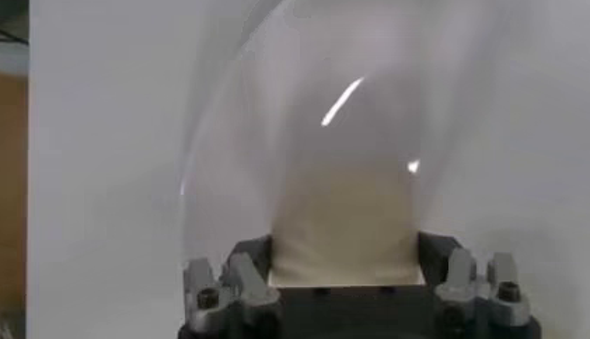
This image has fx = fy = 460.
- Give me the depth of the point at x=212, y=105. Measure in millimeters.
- 224 mm
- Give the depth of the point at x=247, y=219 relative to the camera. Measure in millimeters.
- 244 mm
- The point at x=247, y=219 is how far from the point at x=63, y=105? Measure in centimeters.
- 11.8 cm
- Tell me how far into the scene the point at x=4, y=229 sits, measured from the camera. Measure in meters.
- 1.099 m
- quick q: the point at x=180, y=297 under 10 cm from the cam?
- no
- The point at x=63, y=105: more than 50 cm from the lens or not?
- no
